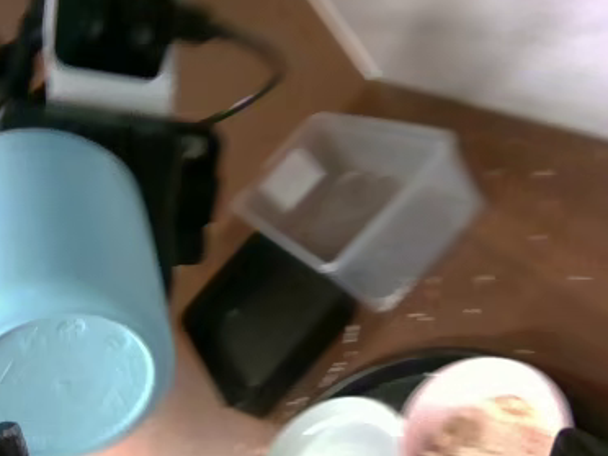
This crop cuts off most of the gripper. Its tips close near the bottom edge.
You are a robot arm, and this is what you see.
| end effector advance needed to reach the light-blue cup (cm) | 4.6 |
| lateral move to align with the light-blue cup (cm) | 6.2 left |
